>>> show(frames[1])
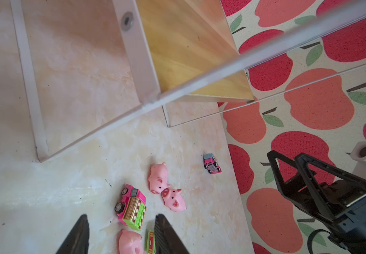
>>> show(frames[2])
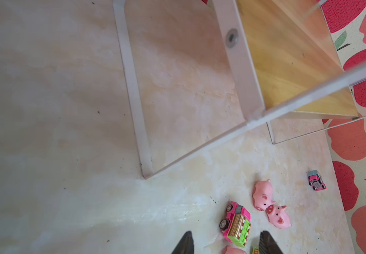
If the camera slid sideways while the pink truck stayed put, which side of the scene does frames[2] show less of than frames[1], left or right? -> right
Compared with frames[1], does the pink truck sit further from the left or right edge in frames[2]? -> left
